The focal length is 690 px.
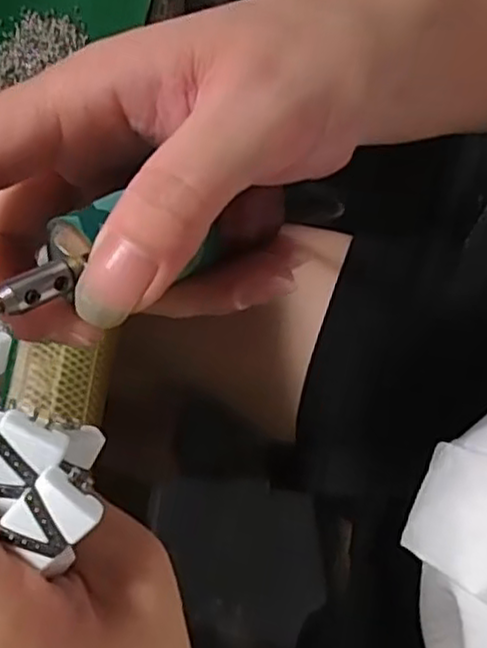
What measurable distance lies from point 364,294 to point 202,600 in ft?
2.175

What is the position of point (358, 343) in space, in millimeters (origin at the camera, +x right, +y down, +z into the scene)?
(75, 13, 473)

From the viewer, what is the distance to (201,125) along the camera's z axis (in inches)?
5.79

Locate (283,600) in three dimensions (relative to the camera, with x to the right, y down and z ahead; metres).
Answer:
(0.051, 0.392, 0.998)

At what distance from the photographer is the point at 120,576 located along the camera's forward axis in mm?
148

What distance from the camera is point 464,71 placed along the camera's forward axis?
0.236 m

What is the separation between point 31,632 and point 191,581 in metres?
0.915

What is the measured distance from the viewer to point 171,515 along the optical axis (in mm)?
1012

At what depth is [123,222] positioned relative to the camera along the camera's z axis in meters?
0.149

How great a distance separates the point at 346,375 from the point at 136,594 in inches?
13.51

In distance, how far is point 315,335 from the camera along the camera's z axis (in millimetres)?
468

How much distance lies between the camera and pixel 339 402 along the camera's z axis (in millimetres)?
478

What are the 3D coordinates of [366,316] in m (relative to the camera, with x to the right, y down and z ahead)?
(0.079, -0.006, 0.469)

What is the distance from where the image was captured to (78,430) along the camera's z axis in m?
0.135

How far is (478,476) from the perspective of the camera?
252 millimetres

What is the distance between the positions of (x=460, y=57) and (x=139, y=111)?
0.119 m
